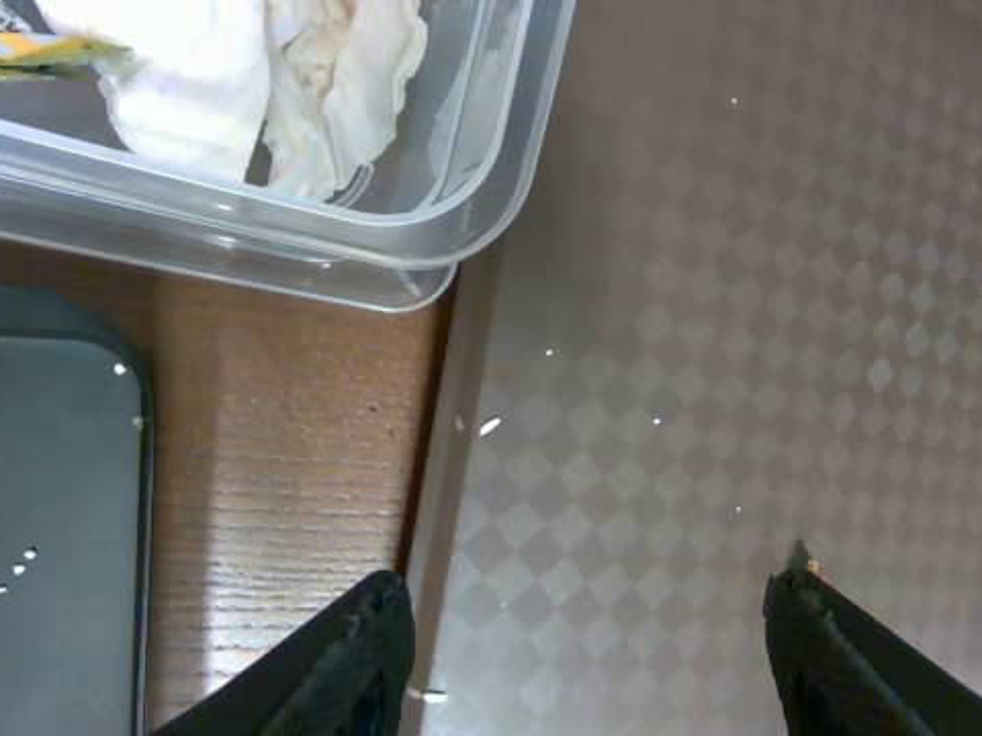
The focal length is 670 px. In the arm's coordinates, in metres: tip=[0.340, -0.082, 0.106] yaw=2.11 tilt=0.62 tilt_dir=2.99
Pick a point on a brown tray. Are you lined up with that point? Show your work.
Brown tray: pixel (776, 350)
Spot straight below the gripper: (424, 482)
Gap right in the picture ≈ 0.128 m
Gap up in the picture ≈ 0.042 m
Picture right, in the arm's axes = (cos(yaw), sin(yaw)) = (cos(2.11), sin(2.11)) = (-0.513, 0.858)
Picture up, in the arm's axes = (-sin(yaw), cos(yaw)) = (-0.858, -0.513)
Move = gap right × picture right + gap up × picture up = 0.128 × (-0.513, 0.858) + 0.042 × (-0.858, -0.513) = (-0.102, 0.088) m
Goal = tip + move = (0.340, -0.082) + (-0.102, 0.088) = (0.238, 0.006) m
Distance to move = √((-0.102)² + 0.088²) = 0.135 m
Lined up (within 0.02 m)? 0.135 ≥ 0.02, so no
